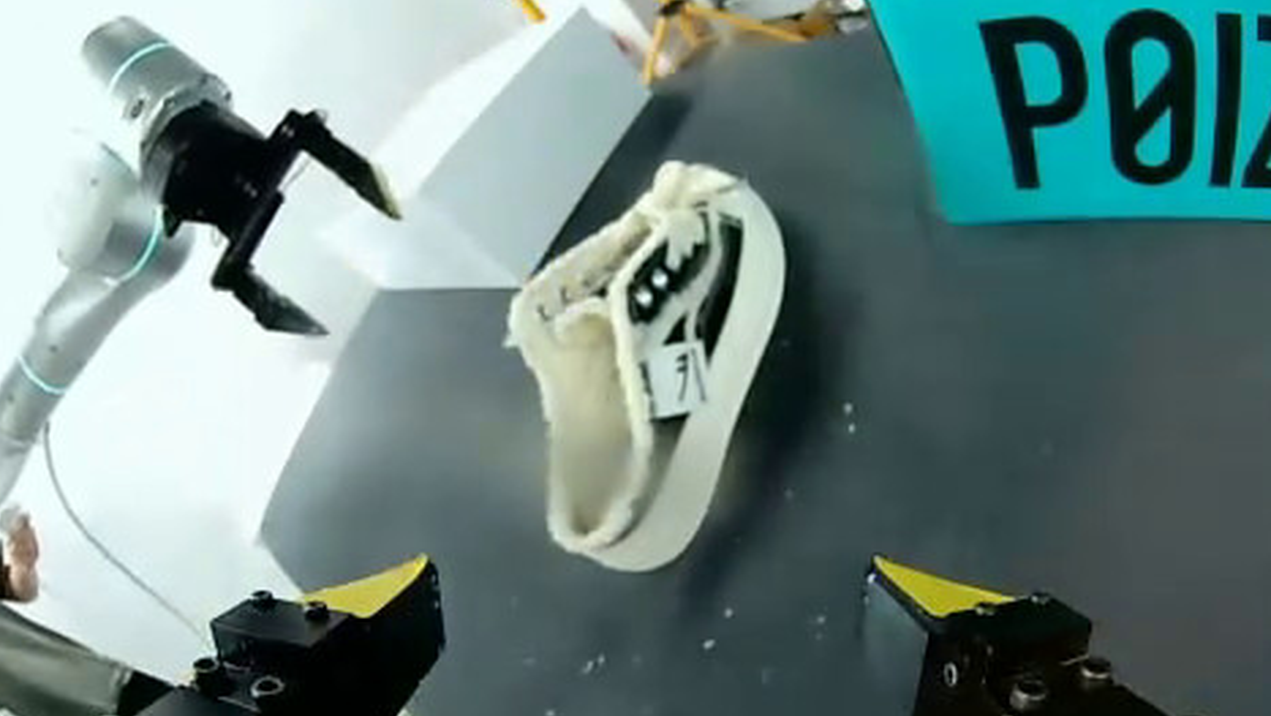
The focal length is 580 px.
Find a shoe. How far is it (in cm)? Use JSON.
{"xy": [643, 325], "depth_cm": 27.3}
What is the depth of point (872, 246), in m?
0.325
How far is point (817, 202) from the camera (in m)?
0.371
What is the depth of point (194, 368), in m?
1.184
